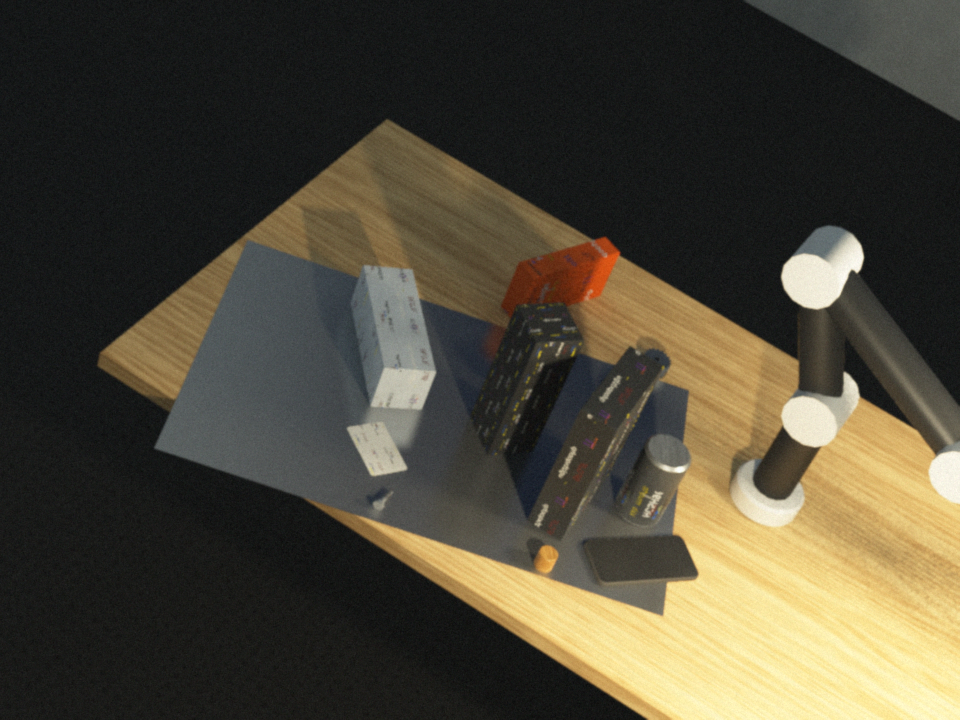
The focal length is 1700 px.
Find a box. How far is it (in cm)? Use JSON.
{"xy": [392, 338], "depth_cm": 230.5}
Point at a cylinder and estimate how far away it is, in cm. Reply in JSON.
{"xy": [545, 559], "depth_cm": 217.4}
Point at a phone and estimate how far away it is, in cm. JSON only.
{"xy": [640, 560], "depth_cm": 224.4}
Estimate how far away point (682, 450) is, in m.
2.247
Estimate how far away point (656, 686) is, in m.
2.114
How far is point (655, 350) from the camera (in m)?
2.532
